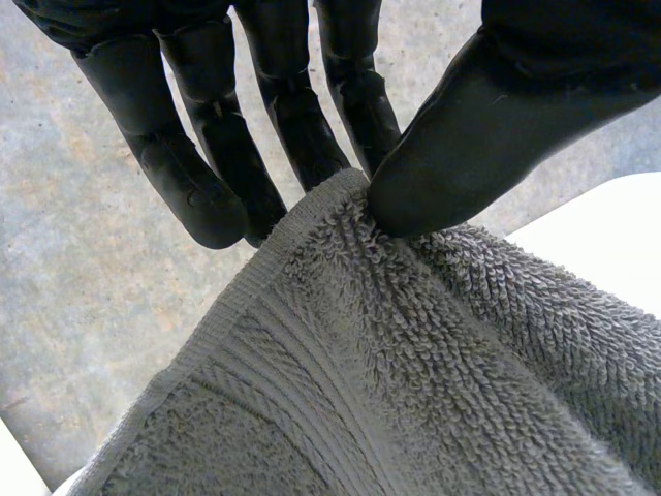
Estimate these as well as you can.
* **the point at (98, 105) distance from lens:** 23 inches
* **the point at (25, 435) depth from viewpoint:** 24 inches
* **range to the point at (624, 229):** 24 inches
* **sensor-to-point at (288, 200) distance:** 27 inches
